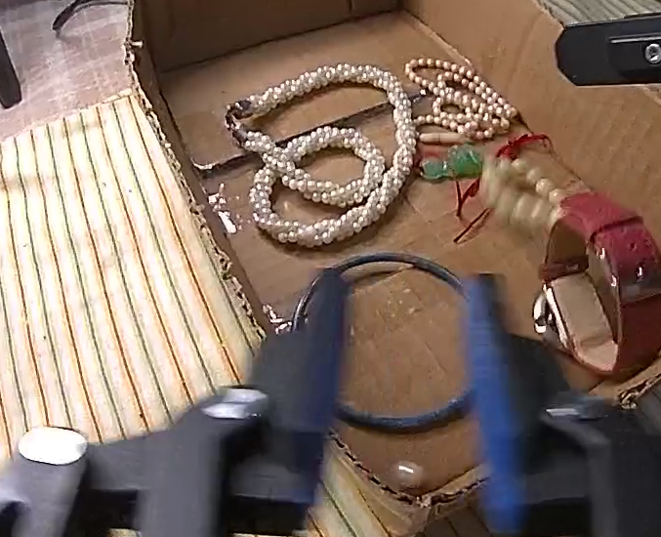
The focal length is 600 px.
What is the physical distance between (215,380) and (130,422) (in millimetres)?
36

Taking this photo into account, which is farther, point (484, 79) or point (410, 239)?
point (484, 79)

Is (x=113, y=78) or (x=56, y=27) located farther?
(x=56, y=27)

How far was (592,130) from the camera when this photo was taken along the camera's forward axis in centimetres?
24.6

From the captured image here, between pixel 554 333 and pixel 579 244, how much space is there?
35mm

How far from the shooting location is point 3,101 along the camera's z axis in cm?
30.3

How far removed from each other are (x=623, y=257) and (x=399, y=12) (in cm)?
22.8

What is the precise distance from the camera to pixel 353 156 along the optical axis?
10.59 inches

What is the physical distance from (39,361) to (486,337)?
7.41 inches

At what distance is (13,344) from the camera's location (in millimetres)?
221

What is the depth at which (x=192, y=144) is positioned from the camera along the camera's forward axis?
0.885 feet

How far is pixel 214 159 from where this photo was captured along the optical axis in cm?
26.5

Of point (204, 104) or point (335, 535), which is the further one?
point (204, 104)

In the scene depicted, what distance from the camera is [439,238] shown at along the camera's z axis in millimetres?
245

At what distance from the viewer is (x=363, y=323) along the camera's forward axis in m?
0.221

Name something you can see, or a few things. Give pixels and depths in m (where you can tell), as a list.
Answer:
- thick white pearl necklace [323,166]
- dark hoop [401,342]
- beaded bracelet [524,195]
- red-strapped watch [605,293]
- small pearl [403,469]: 0.192 m

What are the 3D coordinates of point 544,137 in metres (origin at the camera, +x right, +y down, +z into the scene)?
(0.103, -0.062, 0.272)

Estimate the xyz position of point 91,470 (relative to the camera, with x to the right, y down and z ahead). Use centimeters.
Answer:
(-3.1, 2.7, 7.2)
